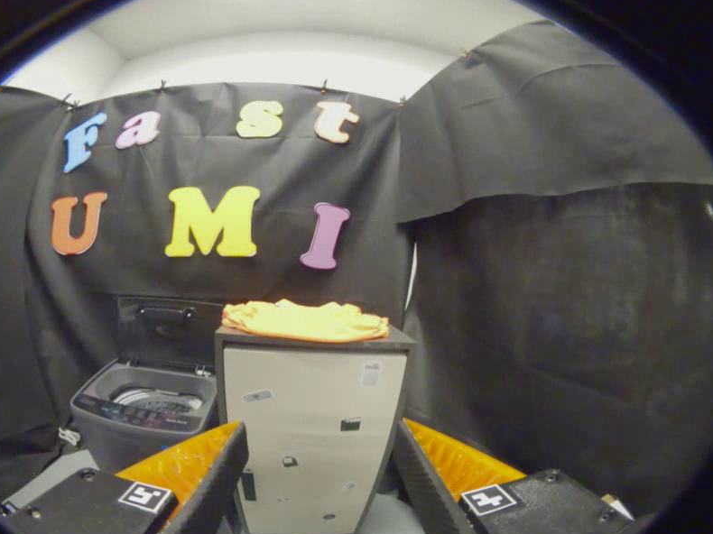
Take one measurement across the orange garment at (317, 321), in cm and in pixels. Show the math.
Physical size ≈ 34.0 cm
Edge pixels: (222, 316), (389, 326)
Size in the image = √((389 - 222)² + (326 - 316)²) = 167 px
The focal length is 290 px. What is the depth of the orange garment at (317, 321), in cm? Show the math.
Depth = focal length · physical size / size in the image = 290 · 34.0 / 167 = 59.0 cm
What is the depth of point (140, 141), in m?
0.821
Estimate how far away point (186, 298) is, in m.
1.046
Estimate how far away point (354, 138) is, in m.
1.028
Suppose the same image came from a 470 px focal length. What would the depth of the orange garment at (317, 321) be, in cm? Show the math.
Depth = focal length · physical size / size in the image = 470 · 34.0 / 167 = 95.7 cm
